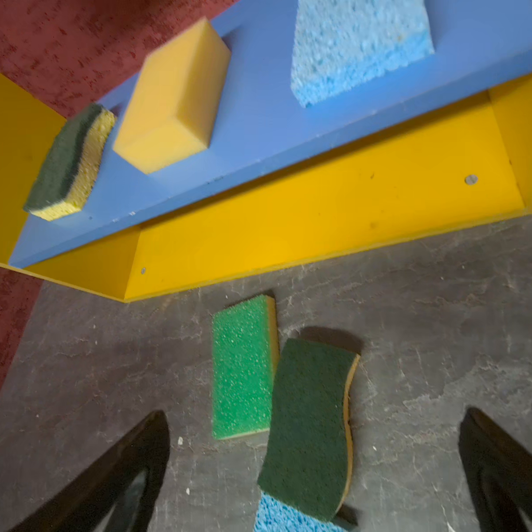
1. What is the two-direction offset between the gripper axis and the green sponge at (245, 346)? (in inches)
left by 2.3 in and down by 4.6 in
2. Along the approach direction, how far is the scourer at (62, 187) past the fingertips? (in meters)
0.209 m
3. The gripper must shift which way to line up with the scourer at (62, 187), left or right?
left
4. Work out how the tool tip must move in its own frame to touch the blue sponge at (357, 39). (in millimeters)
right by 29 mm, up by 113 mm and forward by 129 mm
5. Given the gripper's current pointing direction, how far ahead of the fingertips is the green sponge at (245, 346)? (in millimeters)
165 mm
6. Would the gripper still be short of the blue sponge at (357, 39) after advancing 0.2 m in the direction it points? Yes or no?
no
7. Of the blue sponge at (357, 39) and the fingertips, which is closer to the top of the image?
the blue sponge at (357, 39)
